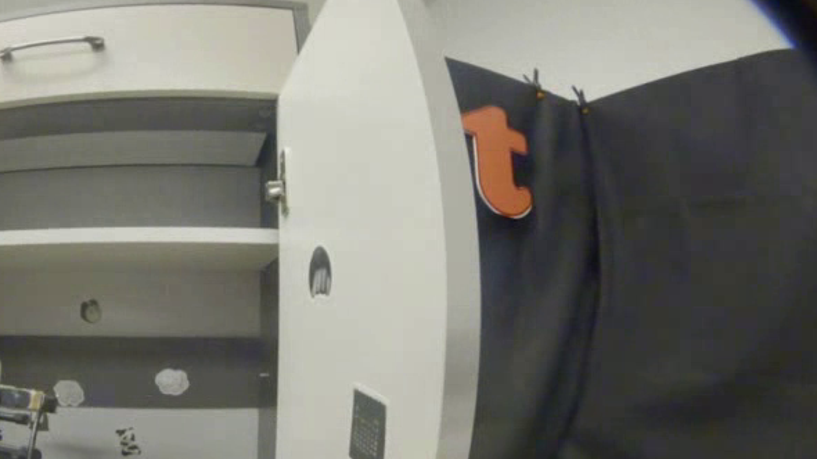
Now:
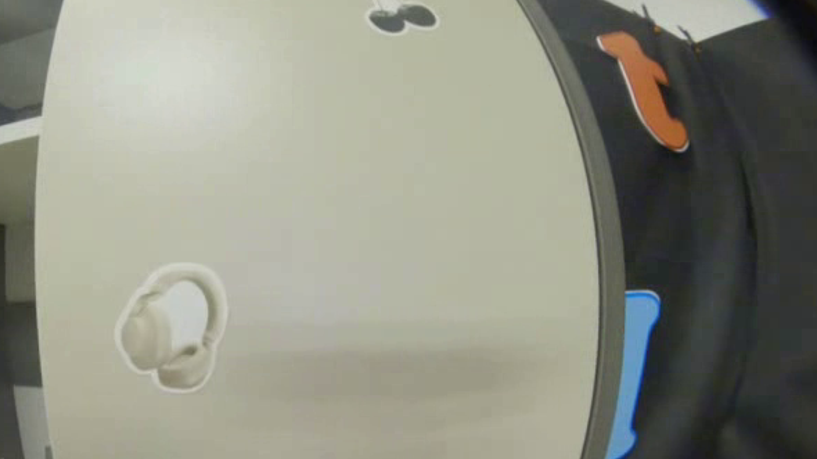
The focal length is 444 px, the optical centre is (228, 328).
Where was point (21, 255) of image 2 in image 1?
out of view
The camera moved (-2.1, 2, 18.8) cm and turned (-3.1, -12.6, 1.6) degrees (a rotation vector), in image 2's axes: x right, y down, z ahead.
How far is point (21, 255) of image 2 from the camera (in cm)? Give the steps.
Same point in image 1: out of view, so can't triangulate
Depth by eye ≈ 51.1 cm
